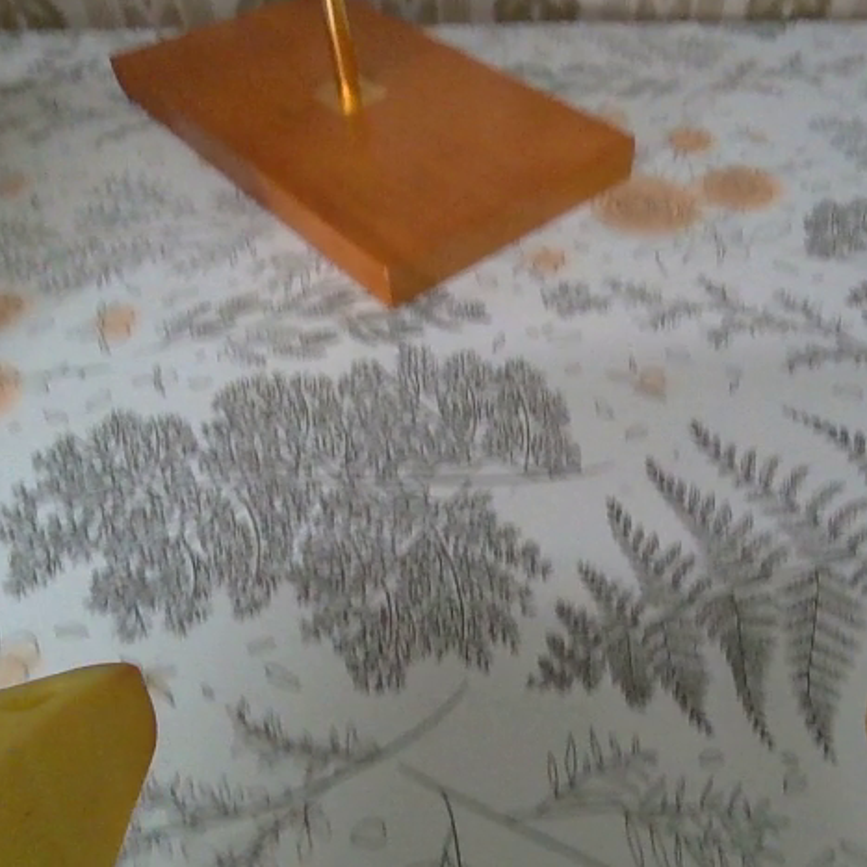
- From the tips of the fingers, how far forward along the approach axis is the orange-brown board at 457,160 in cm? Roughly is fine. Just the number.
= 21
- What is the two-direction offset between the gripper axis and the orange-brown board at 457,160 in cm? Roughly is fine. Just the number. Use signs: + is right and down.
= [-2, -5]
